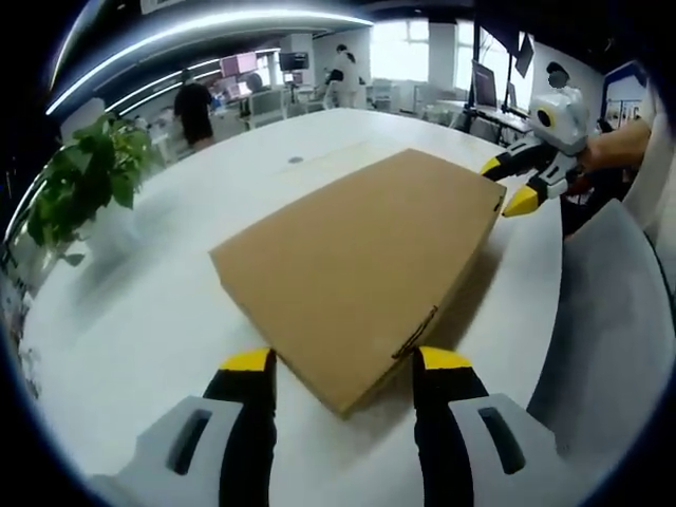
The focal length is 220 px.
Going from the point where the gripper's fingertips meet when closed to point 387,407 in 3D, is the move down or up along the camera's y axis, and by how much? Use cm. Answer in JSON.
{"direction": "down", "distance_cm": 8.0}

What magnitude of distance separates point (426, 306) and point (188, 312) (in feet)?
0.870

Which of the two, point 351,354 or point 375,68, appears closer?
point 351,354

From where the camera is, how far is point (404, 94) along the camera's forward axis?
4.103 m

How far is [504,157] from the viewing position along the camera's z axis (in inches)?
8.92

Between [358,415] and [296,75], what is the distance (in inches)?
164.98

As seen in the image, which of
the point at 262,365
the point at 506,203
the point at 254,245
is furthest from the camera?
the point at 506,203

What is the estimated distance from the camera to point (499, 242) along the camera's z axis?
282mm

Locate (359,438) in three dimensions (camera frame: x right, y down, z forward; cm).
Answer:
(1.1, 15.1, 13.3)

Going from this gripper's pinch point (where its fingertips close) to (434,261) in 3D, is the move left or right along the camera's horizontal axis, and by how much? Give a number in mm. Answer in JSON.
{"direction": "right", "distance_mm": 59}

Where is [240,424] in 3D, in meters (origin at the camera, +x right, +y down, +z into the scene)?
(-0.033, 0.054, 0.048)

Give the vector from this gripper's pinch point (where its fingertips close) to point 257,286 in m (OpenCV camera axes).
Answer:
(-0.051, -0.029, 0.003)

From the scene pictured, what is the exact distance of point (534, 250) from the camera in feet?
0.868

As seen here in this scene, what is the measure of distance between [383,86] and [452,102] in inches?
109.13

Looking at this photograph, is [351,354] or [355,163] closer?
[351,354]

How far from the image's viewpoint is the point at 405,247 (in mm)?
144

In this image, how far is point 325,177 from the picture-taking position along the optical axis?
1.417 ft

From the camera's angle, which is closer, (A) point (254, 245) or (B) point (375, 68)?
(A) point (254, 245)

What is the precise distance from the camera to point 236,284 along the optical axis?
0.426ft

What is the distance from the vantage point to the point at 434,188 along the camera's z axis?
201 millimetres

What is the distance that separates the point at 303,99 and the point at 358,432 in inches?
161.92

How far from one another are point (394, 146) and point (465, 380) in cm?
61.3

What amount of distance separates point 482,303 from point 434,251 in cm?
13.5

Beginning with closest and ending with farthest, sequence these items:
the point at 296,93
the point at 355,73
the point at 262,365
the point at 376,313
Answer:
1. the point at 262,365
2. the point at 376,313
3. the point at 355,73
4. the point at 296,93

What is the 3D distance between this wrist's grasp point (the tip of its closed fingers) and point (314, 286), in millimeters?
34

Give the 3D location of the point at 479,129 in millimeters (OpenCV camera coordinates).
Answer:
(1203, -1104, 1531)

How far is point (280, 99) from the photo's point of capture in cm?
215.4
